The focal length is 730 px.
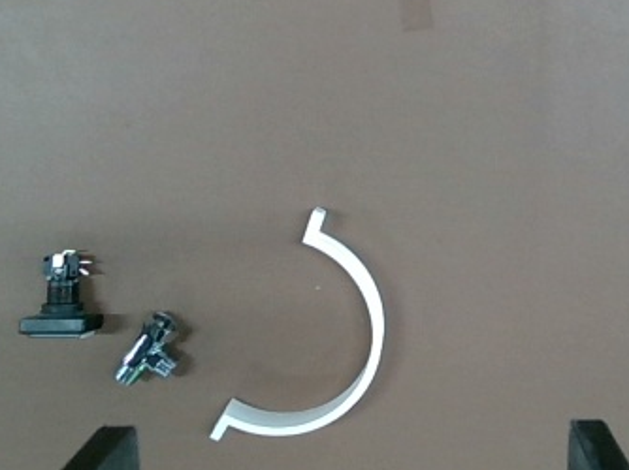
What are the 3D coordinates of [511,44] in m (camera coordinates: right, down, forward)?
(0.146, -0.142, 0.520)

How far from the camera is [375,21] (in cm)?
53.1

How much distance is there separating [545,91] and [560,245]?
118 mm

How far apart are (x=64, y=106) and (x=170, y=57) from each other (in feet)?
0.296

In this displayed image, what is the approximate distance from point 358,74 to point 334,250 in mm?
134

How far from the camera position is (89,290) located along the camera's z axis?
0.598 m

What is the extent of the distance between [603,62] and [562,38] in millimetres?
36

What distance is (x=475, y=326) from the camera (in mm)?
561

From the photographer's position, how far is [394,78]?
0.536 meters

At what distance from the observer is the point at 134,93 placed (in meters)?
0.565

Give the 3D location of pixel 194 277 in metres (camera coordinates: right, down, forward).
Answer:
(-0.091, 0.031, 0.585)

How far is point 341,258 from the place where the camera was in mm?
555

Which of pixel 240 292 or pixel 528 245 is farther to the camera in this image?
pixel 240 292

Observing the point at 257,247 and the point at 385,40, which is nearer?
the point at 385,40

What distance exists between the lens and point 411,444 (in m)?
0.585

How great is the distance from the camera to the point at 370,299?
55.9 cm

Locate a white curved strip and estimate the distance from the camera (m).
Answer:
(375, 331), 0.564 m
